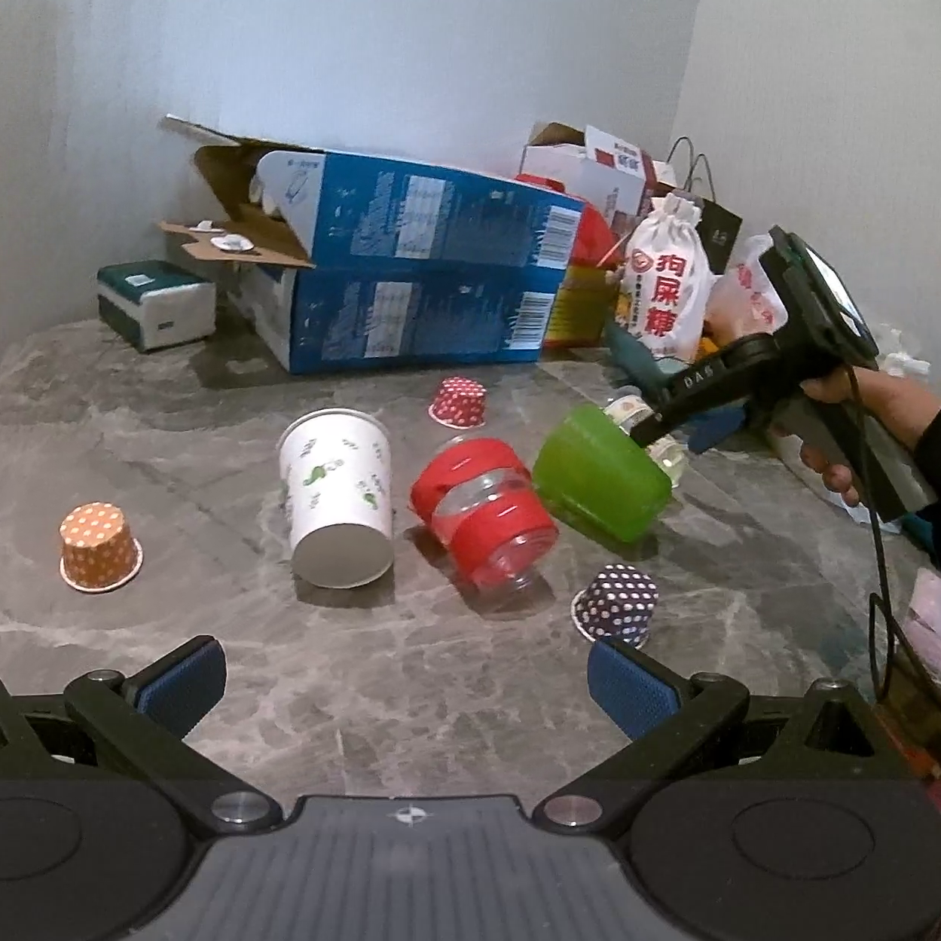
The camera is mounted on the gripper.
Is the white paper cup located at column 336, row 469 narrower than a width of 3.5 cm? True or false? false
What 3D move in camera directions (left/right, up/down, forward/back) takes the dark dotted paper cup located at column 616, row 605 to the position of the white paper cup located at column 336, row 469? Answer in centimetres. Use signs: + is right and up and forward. (-15.1, 7.3, 0.2)
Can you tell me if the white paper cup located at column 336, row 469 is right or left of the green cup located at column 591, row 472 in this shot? left
